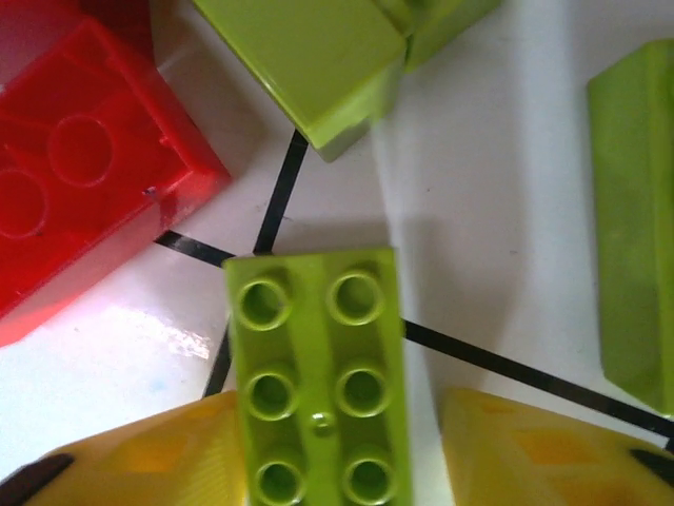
tool tip to the lime-green studded plastic brick at 316,380, distance please
Answer in inches.
=> 0.8 inches
